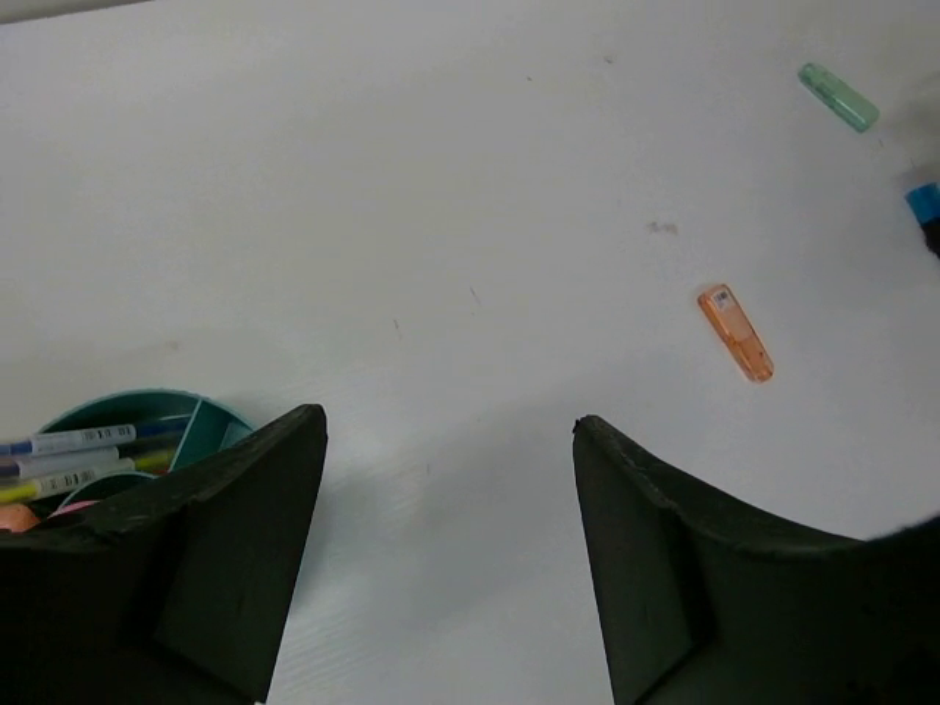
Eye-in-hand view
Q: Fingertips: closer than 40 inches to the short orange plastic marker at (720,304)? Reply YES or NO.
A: YES
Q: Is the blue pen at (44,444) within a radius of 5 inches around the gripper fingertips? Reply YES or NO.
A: NO
